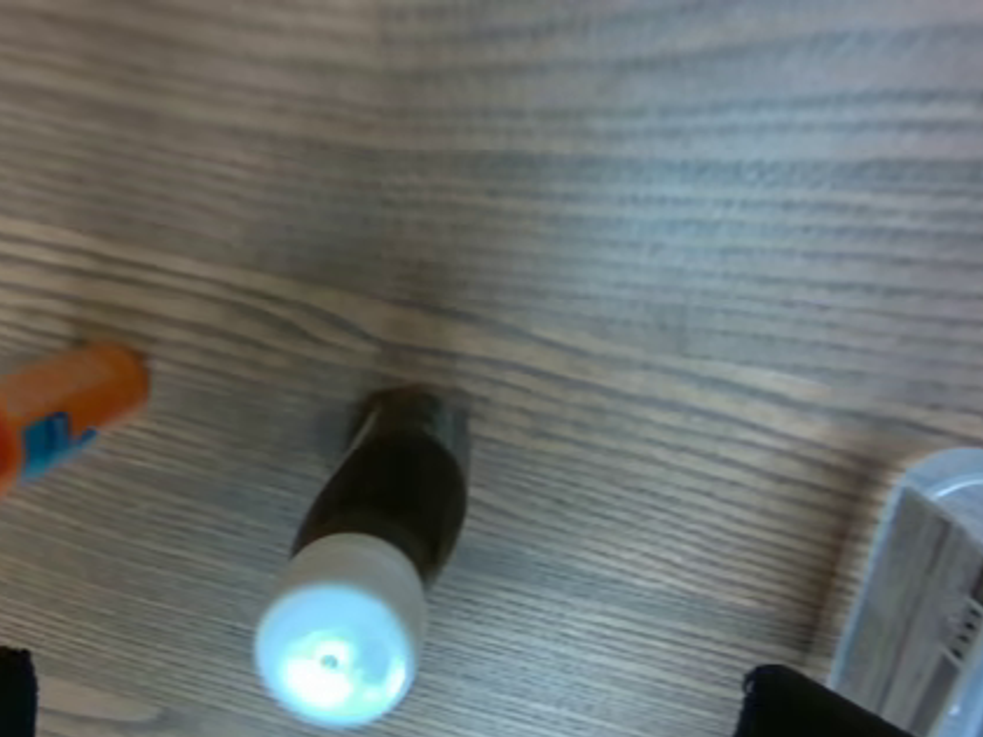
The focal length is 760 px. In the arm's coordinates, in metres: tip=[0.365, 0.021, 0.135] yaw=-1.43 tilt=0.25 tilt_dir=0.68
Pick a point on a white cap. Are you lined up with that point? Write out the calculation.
White cap: pixel (342, 621)
Going straight down, the gripper lands at: (410, 551)
Gap right in the image: about -0.010 m
Gap up in the image: about -0.007 m
Image right, in the arm's axes = (cos(yaw), sin(yaw)) = (cos(-1.43), sin(-1.43)) = (0.140, -0.990)
Image up, in the arm's axes = (-sin(yaw), cos(yaw)) = (0.990, 0.140)
Move = gap right * image right + gap up * image up = -0.010 * (0.140, -0.990) + (-0.007) * (0.990, 0.140) = (-0.008, 0.009) m
Target = tip + move = (0.365, 0.021) + (-0.008, 0.009) = (0.357, 0.030) m
Length of the move = sqrt((-0.008)^2 + 0.009^2) = 0.012 m
Lined up (within 0.02 m)? 0.012 < 0.02, so yes
